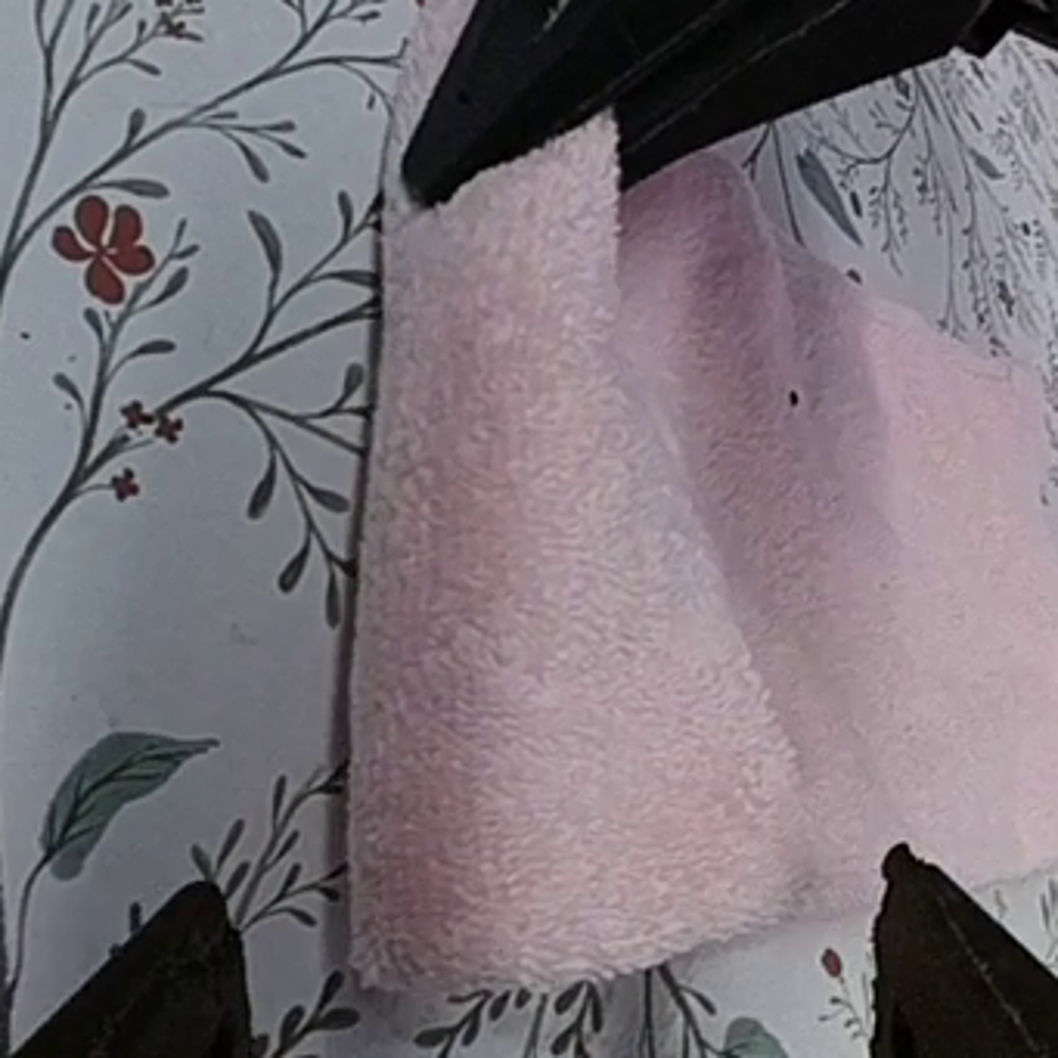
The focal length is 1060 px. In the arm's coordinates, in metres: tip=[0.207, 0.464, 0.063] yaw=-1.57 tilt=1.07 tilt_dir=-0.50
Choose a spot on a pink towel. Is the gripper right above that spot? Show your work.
Pink towel: pixel (786, 522)
Going straight down, the gripper lands at: (495, 926)
Gap right in the picture ≈ 0.103 m
Gap up in the picture ≈ 0.074 m
Picture right, in the arm's axes = (cos(yaw), sin(yaw)) = (cos(-1.57), sin(-1.57)) = (0.001, -1.000)
Picture up, in the arm's axes = (-sin(yaw), cos(yaw)) = (1.000, 0.001)
Move = gap right × picture right + gap up × picture up = 0.103 × (0.001, -1.000) + 0.074 × (1.000, 0.001) = (0.074, -0.103) m
New position = tip + move = (0.207, 0.464) + (0.074, -0.103) = (0.281, 0.361) m
Distance to move = √(0.074² + (-0.103)²) = 0.127 m
Lined up (within 0.02 m)? 0.127 ≥ 0.02, so no
